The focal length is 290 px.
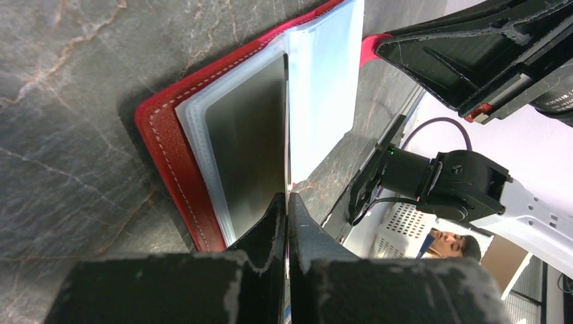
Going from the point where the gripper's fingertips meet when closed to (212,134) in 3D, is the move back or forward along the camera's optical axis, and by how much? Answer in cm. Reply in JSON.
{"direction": "back", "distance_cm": 4.7}

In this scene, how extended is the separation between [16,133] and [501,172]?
436 mm

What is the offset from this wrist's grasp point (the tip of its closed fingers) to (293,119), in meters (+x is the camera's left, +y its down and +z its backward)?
(-0.003, -0.041, -0.003)

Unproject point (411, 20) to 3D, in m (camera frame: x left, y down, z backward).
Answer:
(-0.134, -0.159, -0.323)

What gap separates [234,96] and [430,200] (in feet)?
1.11

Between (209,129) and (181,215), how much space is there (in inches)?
1.59

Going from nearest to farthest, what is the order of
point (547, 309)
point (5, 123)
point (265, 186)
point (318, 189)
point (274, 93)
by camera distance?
point (5, 123) → point (274, 93) → point (265, 186) → point (318, 189) → point (547, 309)

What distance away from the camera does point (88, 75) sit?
72 millimetres

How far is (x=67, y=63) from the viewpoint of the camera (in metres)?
0.07

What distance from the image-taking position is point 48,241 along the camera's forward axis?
7.8 centimetres

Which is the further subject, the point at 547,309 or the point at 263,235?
the point at 547,309

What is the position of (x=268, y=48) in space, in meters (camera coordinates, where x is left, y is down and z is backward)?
(0.009, -0.045, -0.116)

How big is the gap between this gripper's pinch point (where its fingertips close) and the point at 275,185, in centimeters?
1.4

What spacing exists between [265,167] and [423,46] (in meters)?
0.16

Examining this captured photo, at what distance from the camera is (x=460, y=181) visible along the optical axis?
1.149 feet

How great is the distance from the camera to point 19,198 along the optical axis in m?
0.07

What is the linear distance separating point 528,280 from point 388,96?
4.12 metres

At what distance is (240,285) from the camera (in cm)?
3.3

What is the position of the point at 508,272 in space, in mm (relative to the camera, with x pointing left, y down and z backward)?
(-672, 339, -895)

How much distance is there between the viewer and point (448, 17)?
0.21 m

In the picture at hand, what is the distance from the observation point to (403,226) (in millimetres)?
713

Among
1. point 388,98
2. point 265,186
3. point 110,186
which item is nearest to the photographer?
point 110,186

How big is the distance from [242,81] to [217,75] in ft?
0.03

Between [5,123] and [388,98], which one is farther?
[388,98]

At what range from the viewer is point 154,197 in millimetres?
103

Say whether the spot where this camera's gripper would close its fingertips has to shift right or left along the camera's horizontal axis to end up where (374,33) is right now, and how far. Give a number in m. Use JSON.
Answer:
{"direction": "right", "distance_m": 0.069}

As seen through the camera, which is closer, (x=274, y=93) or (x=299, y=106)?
(x=274, y=93)
